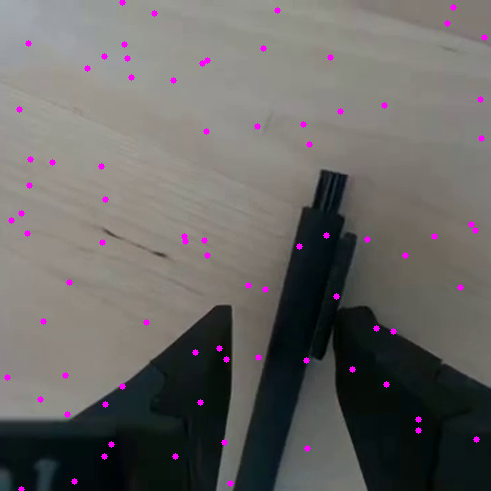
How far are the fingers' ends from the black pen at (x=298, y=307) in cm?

0.8 cm.

